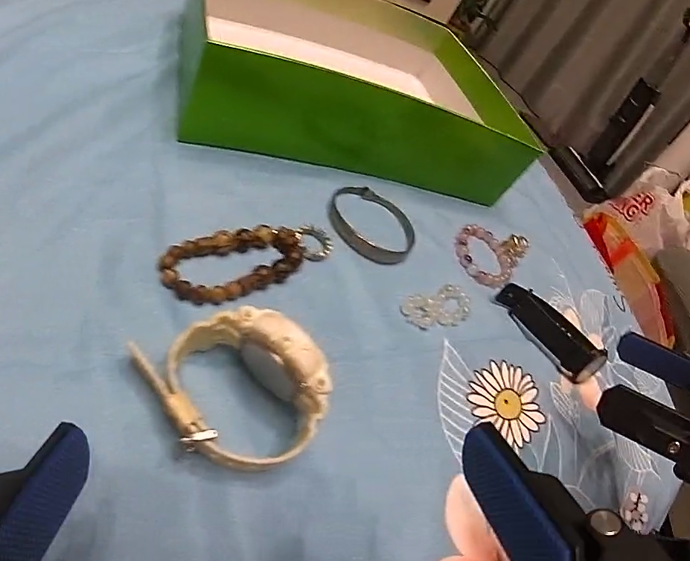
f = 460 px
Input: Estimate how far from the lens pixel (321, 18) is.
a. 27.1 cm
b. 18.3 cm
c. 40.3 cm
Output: c. 40.3 cm
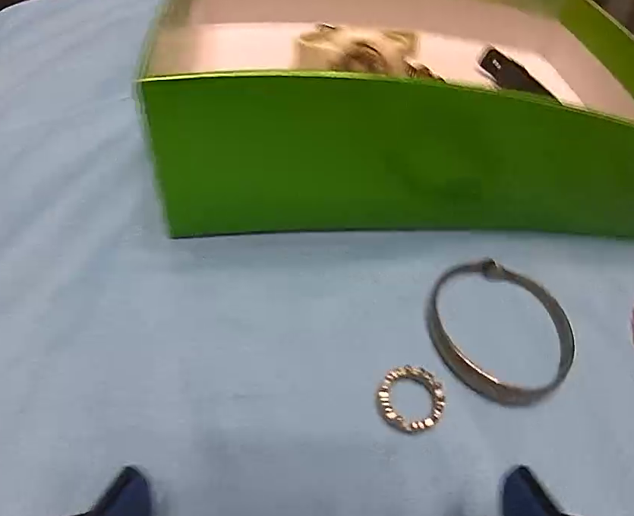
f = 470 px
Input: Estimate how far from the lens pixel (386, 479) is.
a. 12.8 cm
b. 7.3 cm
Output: a. 12.8 cm
